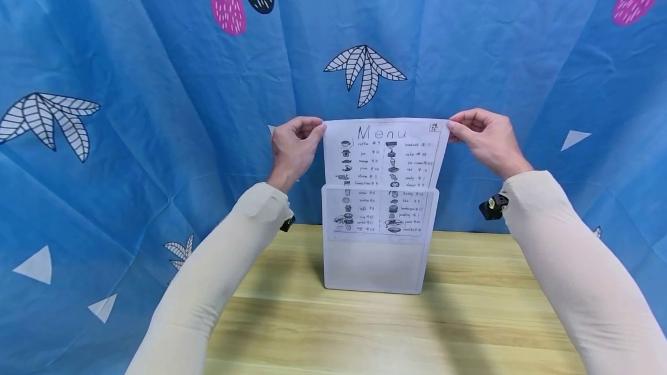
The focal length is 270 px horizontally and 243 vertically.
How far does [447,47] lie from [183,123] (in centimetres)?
57.5

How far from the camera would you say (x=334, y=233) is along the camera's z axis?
584 mm

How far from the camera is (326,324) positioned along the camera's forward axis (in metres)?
0.591

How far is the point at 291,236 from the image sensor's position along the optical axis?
2.620 feet

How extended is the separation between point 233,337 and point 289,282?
168 millimetres

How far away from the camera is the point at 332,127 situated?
444 mm

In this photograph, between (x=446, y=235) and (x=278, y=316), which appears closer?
(x=278, y=316)

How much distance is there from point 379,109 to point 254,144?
0.306 m

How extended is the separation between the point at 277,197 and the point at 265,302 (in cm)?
41.0

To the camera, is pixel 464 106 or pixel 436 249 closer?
pixel 464 106

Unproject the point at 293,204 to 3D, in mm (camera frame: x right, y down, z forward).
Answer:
(-112, 54, 757)

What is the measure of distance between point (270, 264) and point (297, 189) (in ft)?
0.769

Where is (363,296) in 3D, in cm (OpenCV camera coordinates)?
(7.0, 28.7, 63.9)

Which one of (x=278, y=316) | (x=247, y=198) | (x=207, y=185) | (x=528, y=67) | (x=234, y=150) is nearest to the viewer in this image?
(x=247, y=198)

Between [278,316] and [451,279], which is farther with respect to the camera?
[451,279]

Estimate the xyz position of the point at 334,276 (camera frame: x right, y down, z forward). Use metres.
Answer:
(0.002, 0.231, 0.630)

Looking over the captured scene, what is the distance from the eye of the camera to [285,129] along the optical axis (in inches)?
15.40

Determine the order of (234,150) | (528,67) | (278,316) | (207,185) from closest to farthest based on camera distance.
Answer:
1. (528,67)
2. (278,316)
3. (234,150)
4. (207,185)

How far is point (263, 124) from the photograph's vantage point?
60.3cm

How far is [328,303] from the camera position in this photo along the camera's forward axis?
2.064ft

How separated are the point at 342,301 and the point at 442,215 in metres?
0.378

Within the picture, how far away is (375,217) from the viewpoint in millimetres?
557

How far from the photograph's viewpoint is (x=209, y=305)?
29.1cm
